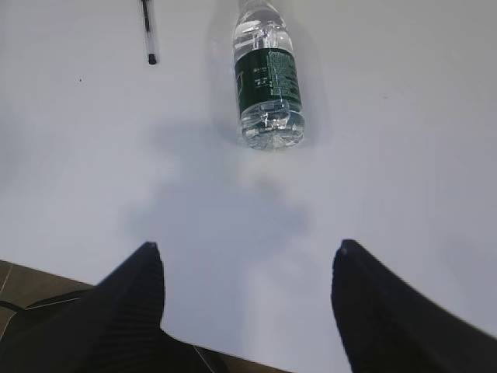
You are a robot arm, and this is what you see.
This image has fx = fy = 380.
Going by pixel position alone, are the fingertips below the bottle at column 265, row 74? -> Yep.
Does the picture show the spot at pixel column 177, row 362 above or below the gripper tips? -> In the picture, the spot at pixel column 177, row 362 is below the gripper tips.
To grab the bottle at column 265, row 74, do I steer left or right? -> Right, no doubt.
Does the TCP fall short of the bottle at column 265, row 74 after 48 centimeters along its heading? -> Nope.
